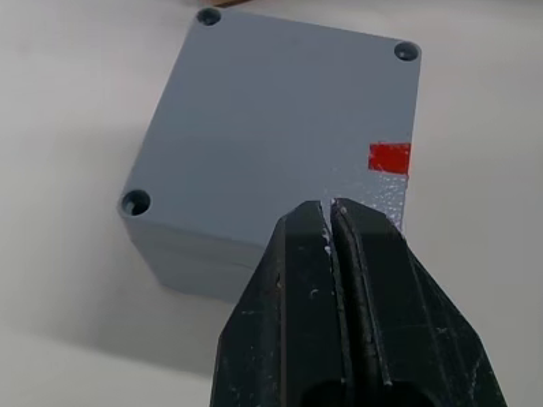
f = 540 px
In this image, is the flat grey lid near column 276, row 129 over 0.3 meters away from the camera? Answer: No
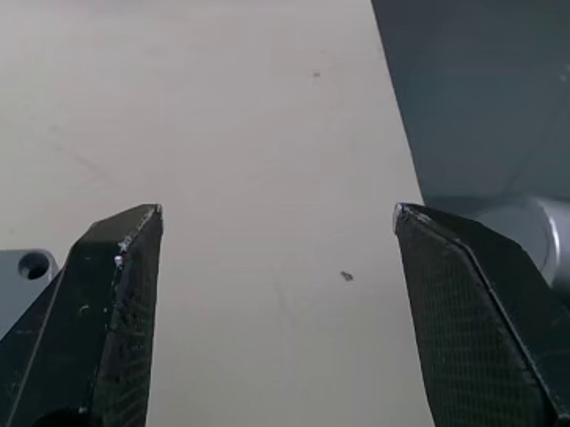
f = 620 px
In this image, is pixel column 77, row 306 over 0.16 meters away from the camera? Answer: No
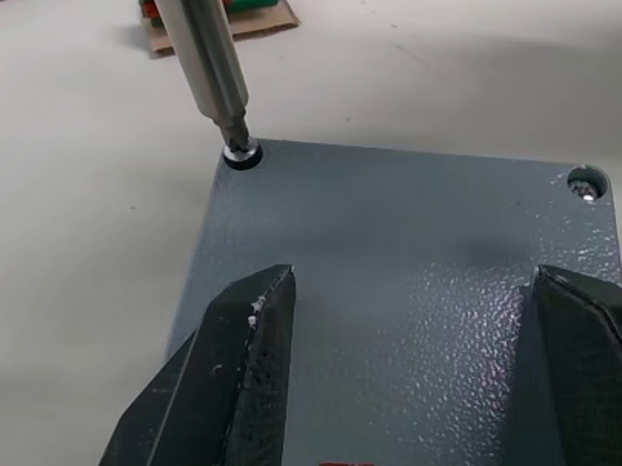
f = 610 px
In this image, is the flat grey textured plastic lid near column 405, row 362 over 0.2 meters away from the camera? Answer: No
